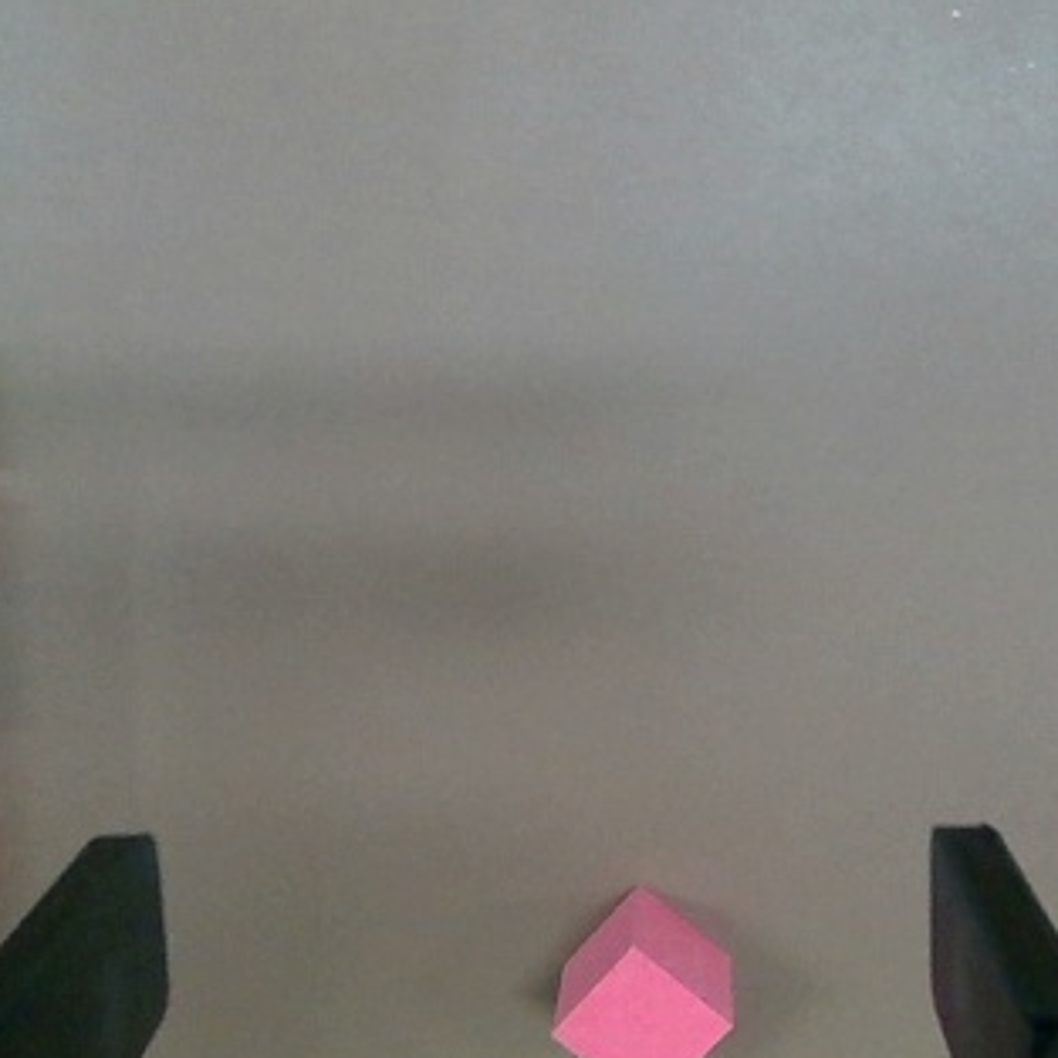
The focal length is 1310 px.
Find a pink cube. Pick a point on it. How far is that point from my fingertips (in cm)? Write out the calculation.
Where the fingertips would meet: at (550, 846), depth: about 16.4 cm
Pink cube: at (647, 988), depth: about 58.9 cm
Forward = object depth - fingertip depth = 58.9 - 16.4 = 42.5 cm
Right of the fingertips: about 1.6 cm
Down from the fingertips: about 22.0 cm
Total distance = sqrt(forward^2 + right^2 + down^2) = sqrt(42.5^2 + 1.6^2 + 22.0^2) = 47.9 cm
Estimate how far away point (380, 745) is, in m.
0.645
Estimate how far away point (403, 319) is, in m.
0.618
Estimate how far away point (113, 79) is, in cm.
61.1
